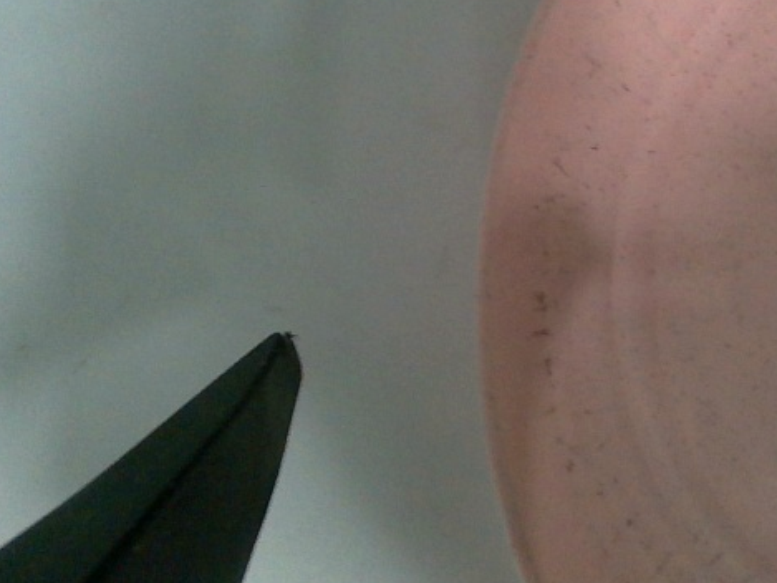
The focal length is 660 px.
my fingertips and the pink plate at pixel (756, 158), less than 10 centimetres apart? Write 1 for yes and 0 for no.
1
